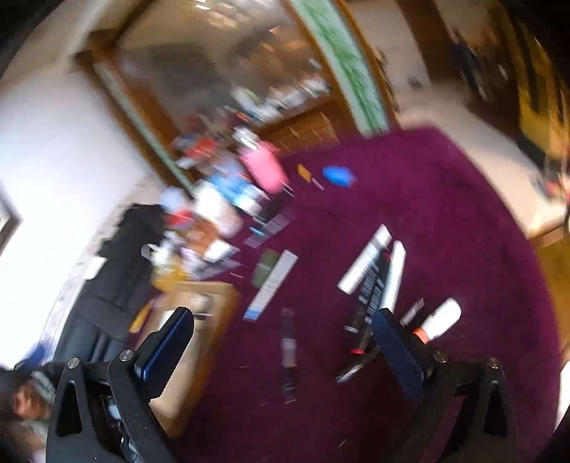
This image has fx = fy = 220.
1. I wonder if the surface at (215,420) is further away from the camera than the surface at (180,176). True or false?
false
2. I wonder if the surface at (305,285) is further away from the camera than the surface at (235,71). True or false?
false
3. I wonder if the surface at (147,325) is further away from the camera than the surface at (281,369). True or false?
true
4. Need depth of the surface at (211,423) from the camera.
about 250 millimetres
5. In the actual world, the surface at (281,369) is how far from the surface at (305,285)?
about 145 millimetres
